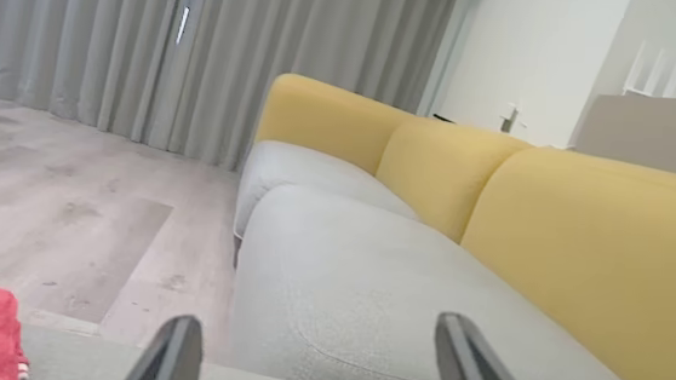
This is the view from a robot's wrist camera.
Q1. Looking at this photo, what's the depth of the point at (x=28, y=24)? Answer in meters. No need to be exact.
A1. 3.4

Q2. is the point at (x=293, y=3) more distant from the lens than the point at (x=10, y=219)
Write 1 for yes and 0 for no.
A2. 1

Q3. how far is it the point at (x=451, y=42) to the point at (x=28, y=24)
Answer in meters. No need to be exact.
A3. 2.4

